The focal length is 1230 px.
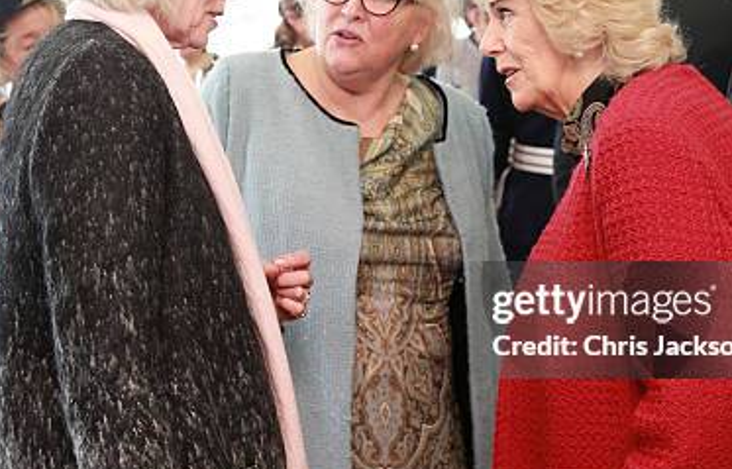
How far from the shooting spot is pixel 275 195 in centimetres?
201

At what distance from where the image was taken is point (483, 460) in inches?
80.3

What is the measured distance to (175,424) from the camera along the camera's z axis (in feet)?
4.07

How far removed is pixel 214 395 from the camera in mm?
1273

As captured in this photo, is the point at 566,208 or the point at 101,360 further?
the point at 566,208

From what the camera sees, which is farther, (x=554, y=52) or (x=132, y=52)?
(x=554, y=52)

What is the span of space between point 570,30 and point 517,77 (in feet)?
0.36

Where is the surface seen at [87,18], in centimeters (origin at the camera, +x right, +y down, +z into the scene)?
(-30, -24, 133)

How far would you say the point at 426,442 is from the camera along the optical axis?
2021 millimetres

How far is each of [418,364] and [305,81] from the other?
1.70ft

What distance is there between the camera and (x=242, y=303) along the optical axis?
1322 millimetres

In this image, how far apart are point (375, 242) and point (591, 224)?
613 mm

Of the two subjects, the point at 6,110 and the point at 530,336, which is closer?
the point at 6,110

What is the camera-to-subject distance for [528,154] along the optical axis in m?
3.52

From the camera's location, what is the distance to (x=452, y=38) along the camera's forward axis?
2.20m

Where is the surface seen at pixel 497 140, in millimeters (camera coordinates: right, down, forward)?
(384, -275, 3590)

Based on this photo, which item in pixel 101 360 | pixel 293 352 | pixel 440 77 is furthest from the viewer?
pixel 440 77

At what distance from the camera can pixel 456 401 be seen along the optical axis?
2.08 metres

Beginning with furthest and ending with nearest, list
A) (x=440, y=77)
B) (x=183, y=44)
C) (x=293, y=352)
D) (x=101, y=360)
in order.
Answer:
(x=440, y=77) → (x=293, y=352) → (x=183, y=44) → (x=101, y=360)

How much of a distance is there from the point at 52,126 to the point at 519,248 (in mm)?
2509

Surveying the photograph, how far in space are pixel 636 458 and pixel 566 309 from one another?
0.21 meters

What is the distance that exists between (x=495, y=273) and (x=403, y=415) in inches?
11.6

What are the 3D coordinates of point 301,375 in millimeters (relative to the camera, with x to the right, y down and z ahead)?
(-103, 225, 1973)
